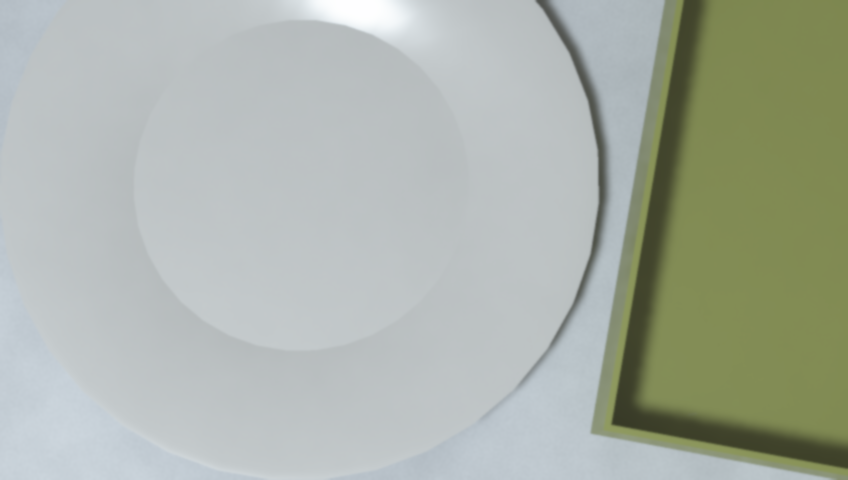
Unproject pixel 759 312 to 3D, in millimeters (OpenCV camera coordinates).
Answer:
(113, 24, 584)

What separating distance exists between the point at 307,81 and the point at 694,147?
5.29 inches

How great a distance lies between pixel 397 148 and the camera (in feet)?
1.938

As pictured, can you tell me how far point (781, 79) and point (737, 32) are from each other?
0.073 feet

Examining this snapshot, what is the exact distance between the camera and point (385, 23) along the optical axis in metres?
0.595

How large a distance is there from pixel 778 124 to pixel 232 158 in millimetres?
187

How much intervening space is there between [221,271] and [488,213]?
92 millimetres

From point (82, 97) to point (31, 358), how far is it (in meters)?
0.090

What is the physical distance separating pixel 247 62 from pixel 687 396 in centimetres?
18.8

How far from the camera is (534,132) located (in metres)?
0.584

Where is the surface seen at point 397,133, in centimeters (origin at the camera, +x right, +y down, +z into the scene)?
(-0.9, -3.6, 59.1)

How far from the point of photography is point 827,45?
597 millimetres

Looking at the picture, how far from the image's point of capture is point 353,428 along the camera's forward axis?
56.9 centimetres

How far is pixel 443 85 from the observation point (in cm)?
59.3

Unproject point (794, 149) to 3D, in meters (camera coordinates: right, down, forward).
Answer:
(0.127, -0.031, 0.592)

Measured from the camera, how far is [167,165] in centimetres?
59.0

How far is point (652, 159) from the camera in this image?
0.552m

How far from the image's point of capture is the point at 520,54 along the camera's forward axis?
1.925 feet
